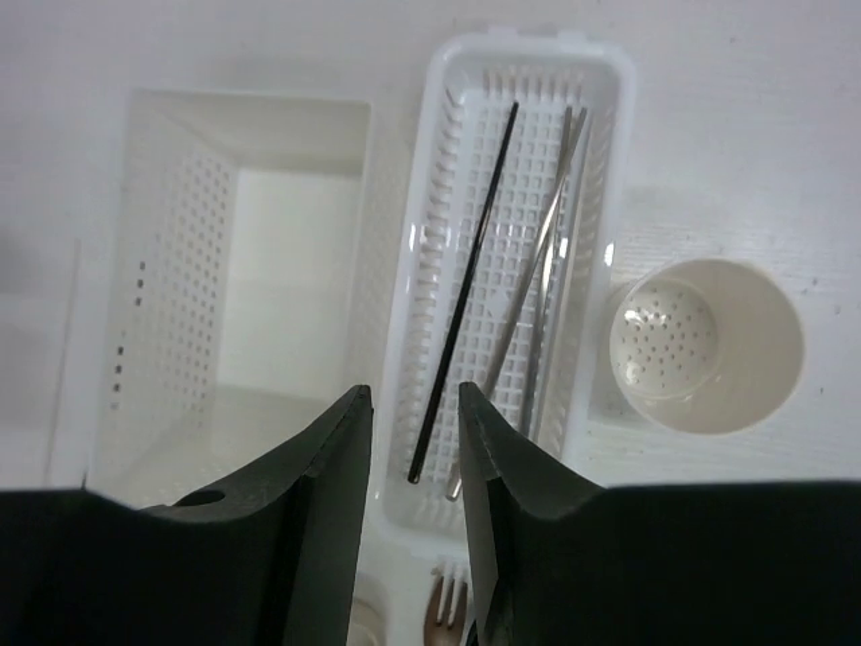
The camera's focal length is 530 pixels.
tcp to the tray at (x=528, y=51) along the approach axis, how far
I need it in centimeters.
19.6
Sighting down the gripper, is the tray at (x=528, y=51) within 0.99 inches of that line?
nope
